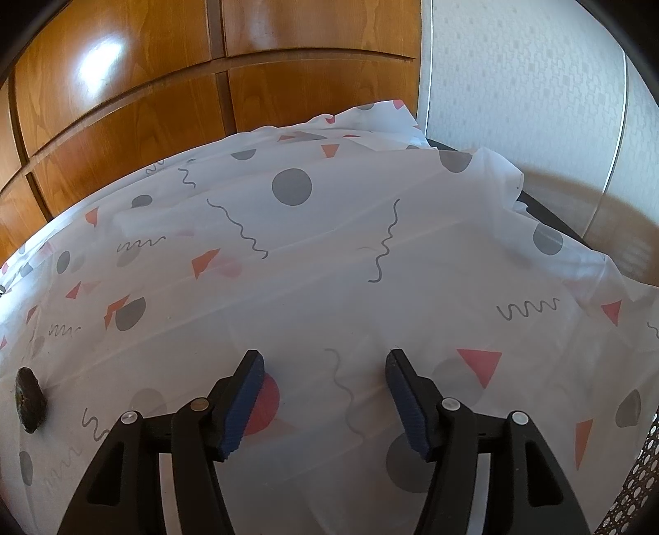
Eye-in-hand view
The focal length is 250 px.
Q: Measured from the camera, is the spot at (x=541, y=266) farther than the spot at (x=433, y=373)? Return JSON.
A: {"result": true}
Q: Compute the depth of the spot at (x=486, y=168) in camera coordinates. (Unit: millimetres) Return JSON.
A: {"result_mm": 163}
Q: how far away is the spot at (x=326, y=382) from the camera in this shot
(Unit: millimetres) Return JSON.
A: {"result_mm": 114}
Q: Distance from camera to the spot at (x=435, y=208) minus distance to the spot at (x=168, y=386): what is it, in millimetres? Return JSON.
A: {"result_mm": 73}
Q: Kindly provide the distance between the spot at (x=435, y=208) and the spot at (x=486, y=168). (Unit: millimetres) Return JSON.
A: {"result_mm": 62}
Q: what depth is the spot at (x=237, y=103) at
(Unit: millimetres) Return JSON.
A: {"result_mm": 303}
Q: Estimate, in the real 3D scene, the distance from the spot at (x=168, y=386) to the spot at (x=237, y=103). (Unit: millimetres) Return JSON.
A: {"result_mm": 395}
